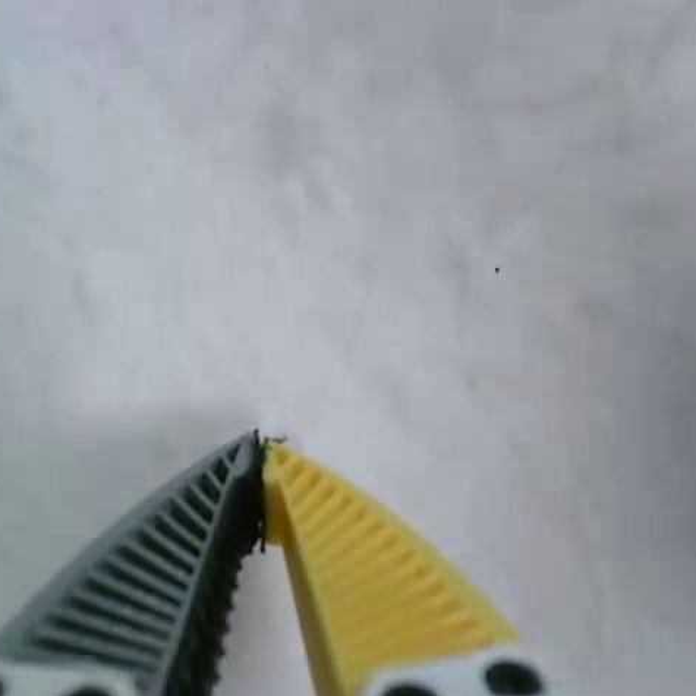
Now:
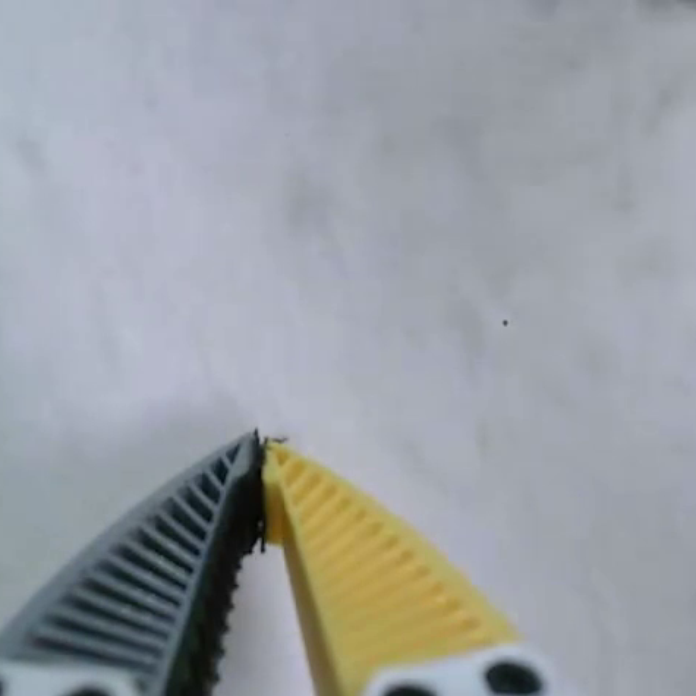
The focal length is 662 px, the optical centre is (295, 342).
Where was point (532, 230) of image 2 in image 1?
[526, 173]
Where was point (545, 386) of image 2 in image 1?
[540, 337]
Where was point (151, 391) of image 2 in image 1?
[130, 354]
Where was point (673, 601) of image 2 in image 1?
[670, 553]
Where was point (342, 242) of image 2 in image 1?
[325, 191]
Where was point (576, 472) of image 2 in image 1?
[572, 425]
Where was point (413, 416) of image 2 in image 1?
[404, 373]
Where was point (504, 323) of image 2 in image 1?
[496, 271]
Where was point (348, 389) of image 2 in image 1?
[335, 346]
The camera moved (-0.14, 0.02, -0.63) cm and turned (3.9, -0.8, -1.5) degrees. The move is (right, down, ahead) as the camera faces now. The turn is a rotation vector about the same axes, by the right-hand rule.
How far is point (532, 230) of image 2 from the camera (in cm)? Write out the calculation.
Match in image 1: (526, 173)
Lens distortion: small
Corrected for the turn = (526, 173) rotated by (-3.9, 0.8, 1.5) degrees = (537, 226)
Parallax in x = 537 - 532 = 5 px, too small to triangulate
Estimated depth ≈ 14.0 cm
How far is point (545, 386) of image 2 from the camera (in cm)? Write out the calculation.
Match in image 1: (540, 337)
Lens distortion: small
Corrected for the turn = (540, 337) rotated by (-3.9, 0.8, 1.5) degrees = (551, 389)
Parallax in x = 551 - 545 = 6 px, too small to triangulate
Estimated depth ≈ 13.6 cm
